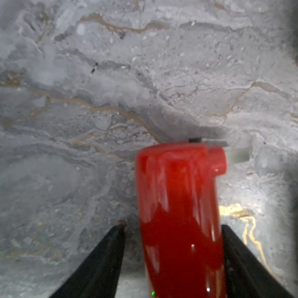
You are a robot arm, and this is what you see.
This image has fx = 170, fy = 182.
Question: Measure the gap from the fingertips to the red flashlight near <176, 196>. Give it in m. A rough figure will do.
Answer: Approximately 0.04 m.

